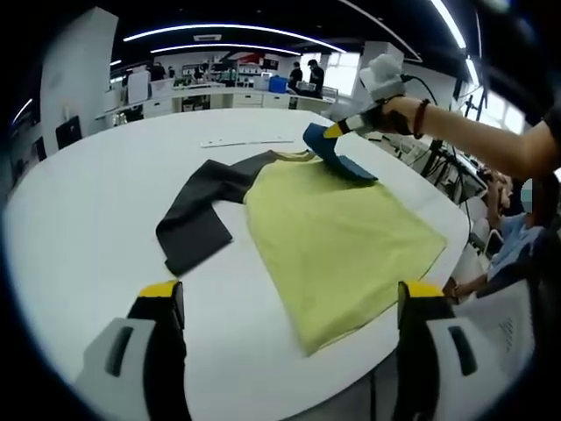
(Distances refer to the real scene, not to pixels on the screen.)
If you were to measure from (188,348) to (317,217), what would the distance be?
0.852 feet

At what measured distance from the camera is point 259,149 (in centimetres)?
48.9

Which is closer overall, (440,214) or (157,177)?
(157,177)

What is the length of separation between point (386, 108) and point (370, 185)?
0.215 meters

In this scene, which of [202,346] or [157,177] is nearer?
[202,346]

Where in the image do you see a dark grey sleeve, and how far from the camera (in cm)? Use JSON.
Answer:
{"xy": [202, 210], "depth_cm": 26.6}

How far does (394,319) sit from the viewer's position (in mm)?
172

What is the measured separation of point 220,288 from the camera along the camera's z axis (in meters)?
0.182

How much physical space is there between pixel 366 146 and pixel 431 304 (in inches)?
30.54

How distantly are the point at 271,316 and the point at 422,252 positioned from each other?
287 mm

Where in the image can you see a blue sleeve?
(343, 158)

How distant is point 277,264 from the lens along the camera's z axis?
0.220 m

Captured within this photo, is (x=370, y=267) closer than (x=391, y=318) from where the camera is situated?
No

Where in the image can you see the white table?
(95, 184)

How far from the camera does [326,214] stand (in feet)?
1.009

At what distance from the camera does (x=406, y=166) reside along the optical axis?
0.642m

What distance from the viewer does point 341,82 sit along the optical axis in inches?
174.66

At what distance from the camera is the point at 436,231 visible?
1.076 feet

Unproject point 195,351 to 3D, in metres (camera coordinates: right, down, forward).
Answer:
(-0.091, 0.138, 0.119)

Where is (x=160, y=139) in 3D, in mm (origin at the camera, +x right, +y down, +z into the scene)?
(-431, -225, 482)
